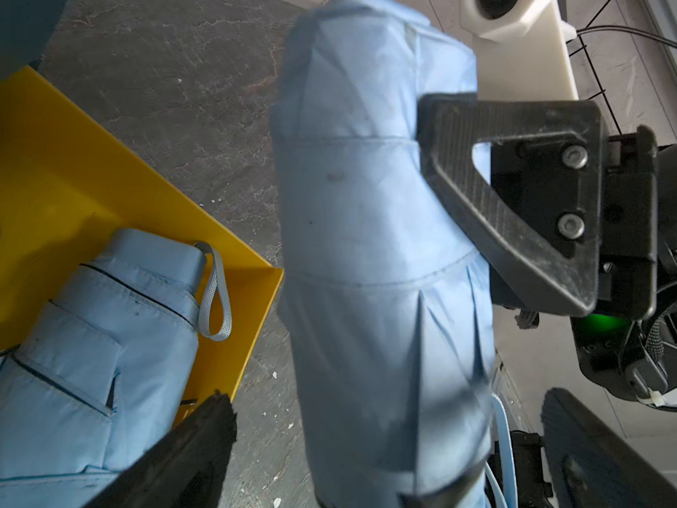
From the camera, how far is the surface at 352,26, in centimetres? About 6.5 cm from the camera.
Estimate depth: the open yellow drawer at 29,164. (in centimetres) Roughly 21.5 cm.
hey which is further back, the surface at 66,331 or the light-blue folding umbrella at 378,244 Looks like the surface at 66,331.
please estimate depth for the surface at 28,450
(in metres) Around 0.160 m.
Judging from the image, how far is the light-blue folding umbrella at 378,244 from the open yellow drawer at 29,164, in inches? Close to 9.2 in.
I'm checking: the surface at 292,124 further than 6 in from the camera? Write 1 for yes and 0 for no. 0
